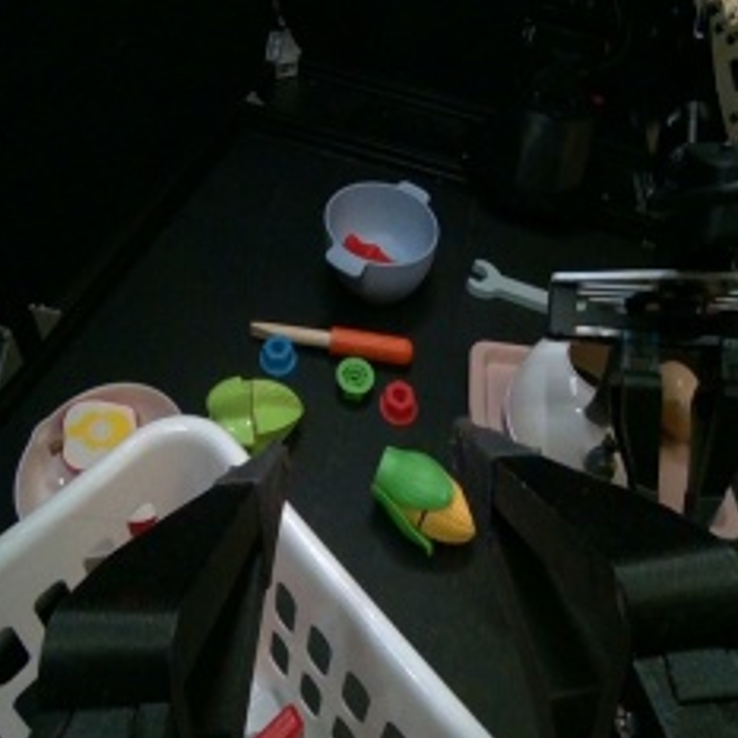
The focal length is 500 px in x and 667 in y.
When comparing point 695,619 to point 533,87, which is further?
point 533,87

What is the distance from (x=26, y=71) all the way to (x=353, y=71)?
1.665 ft

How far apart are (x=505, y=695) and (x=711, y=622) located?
284 millimetres

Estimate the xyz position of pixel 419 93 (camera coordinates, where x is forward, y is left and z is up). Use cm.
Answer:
(78.3, -7.9, 32.6)

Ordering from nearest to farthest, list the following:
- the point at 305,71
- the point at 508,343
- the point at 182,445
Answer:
the point at 182,445
the point at 508,343
the point at 305,71

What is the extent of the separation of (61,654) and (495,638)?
0.320m

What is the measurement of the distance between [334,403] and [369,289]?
103 mm

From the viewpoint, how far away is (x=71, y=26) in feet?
1.375

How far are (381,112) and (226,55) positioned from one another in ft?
0.738

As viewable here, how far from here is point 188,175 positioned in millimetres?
580

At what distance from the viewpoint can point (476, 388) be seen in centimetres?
45.8

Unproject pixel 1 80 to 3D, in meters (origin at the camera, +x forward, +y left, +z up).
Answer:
(0.369, 0.277, 0.163)

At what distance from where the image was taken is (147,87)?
517 millimetres

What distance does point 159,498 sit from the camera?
27.3cm

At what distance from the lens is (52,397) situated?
40.9cm

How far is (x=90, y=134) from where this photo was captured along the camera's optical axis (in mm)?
456

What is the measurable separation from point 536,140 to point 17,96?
53.3 cm

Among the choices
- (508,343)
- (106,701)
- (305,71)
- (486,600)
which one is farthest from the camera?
(305,71)

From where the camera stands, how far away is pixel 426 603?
348mm

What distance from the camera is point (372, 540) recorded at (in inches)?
14.60

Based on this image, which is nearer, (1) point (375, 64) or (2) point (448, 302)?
(2) point (448, 302)

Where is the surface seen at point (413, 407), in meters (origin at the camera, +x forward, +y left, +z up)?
(0.437, -0.039, -0.025)

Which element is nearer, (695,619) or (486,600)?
(695,619)
